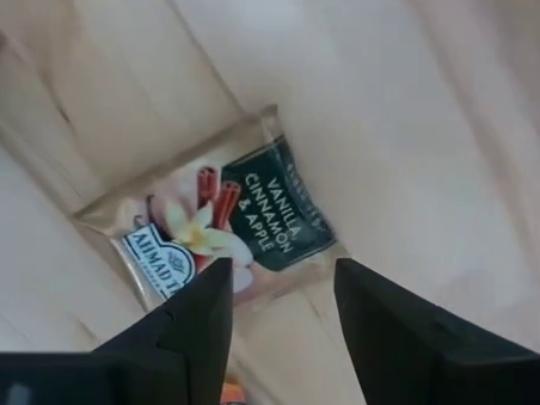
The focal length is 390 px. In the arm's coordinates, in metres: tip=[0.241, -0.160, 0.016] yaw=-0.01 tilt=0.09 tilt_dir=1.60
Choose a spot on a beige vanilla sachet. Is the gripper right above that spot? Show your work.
Beige vanilla sachet: pixel (221, 220)
Going straight down, the gripper lands at: (276, 234)
Error right in the image: about -0.020 m
Error up in the image: about 0.005 m
Image right, in the arm's axes = (cos(yaw), sin(yaw)) = (cos(-0.01), sin(-0.01)) = (1.000, -0.010)
Image up, in the arm's axes = (-sin(yaw), cos(yaw)) = (0.010, 1.000)
Move = error right * image right + error up * image up = -0.020 * (1.000, -0.010) + 0.005 * (0.010, 1.000) = (-0.020, 0.005) m
Target = tip + move = (0.241, -0.160) + (-0.020, 0.005) = (0.221, -0.155) m
Length of the move = sqrt((-0.020)^2 + 0.005^2) = 0.021 m
Lined up (within 0.02 m)? 0.021 >= 0.02, so no
